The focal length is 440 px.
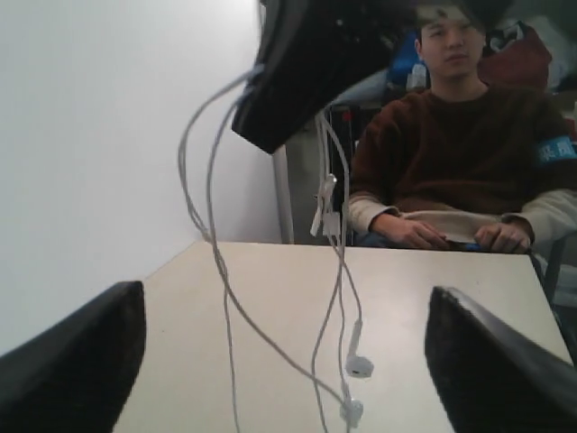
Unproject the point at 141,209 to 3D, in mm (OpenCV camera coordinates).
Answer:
(-274, 26, 845)

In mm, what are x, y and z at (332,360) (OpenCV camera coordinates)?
(60, 215, 583)

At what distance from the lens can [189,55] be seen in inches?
39.52

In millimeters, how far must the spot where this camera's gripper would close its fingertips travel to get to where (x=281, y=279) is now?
714

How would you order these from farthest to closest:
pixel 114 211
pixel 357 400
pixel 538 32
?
pixel 538 32, pixel 114 211, pixel 357 400

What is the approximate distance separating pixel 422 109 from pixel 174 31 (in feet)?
2.39

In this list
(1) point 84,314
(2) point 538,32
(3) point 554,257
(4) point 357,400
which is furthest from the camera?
(2) point 538,32

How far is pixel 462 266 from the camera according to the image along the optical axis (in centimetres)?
79.6

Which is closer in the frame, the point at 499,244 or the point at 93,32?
the point at 93,32

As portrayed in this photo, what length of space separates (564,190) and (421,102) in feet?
1.45

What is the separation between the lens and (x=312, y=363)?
1.905 ft

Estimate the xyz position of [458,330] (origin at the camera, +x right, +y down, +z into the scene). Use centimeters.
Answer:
(4.0, 3.1, 10.3)

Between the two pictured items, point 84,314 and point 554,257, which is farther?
point 554,257

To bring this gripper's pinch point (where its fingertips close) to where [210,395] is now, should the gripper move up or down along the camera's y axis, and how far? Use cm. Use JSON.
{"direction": "down", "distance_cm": 21.0}

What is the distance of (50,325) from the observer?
651 mm

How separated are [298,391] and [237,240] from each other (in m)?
0.73

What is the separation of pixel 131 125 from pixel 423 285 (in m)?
0.59

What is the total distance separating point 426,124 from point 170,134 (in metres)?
0.73

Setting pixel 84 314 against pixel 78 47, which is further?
pixel 78 47

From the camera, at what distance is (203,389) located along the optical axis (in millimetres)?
556

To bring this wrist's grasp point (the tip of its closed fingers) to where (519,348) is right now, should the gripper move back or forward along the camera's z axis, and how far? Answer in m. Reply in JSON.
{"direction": "back", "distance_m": 0.033}

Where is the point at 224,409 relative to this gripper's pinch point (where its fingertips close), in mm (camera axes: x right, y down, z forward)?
(-74, 216, 400)

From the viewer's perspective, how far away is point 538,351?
0.09 m

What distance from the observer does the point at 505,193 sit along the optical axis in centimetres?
117.2

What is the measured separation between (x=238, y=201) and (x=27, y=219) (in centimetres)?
66.1

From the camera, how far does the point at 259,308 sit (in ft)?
2.40

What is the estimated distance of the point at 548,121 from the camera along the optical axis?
1217 mm
